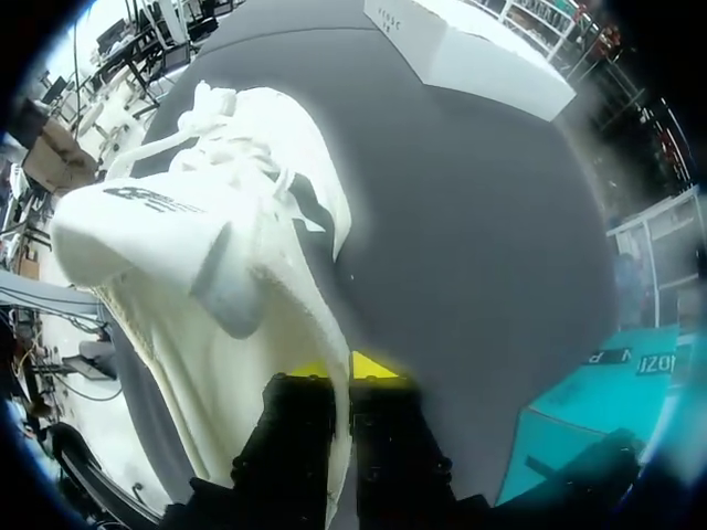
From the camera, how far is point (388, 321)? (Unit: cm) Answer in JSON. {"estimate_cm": 16.1}
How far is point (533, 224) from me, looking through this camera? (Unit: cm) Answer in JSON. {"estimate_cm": 18.6}
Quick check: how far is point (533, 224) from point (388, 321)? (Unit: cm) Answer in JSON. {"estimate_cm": 19.1}
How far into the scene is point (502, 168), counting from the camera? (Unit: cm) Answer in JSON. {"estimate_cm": 19.7}
